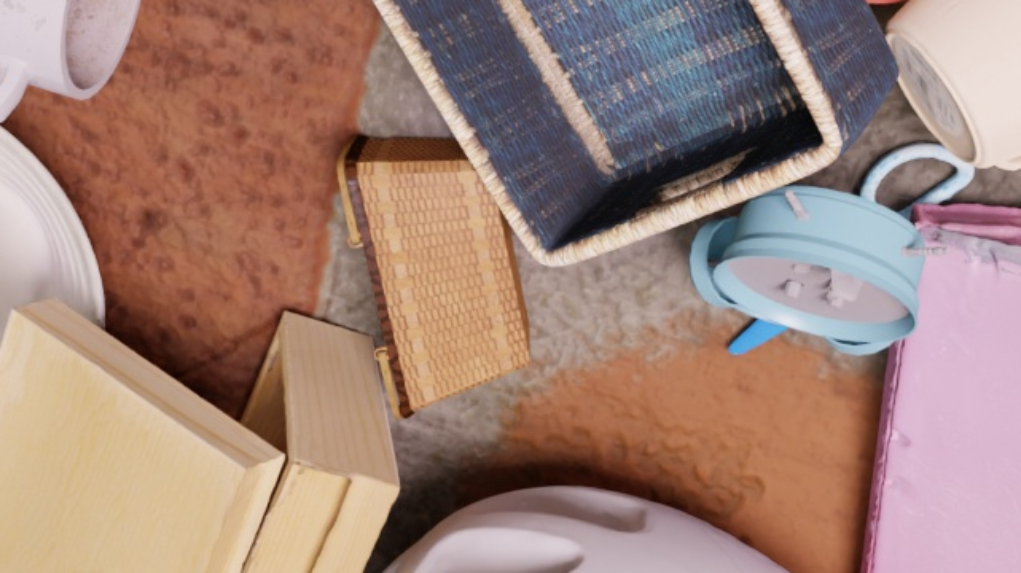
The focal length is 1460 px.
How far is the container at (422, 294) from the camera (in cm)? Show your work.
Endpoints: (364, 135), (431, 405)
Actual size ≈ 11.7 cm
Apparent size = sqrt((431 - 364)^2 + (405 - 135)^2) = 278 px
Distance = focal length * actual size / apparent size = 1460 * 11.7 / 278 = 61.4 cm
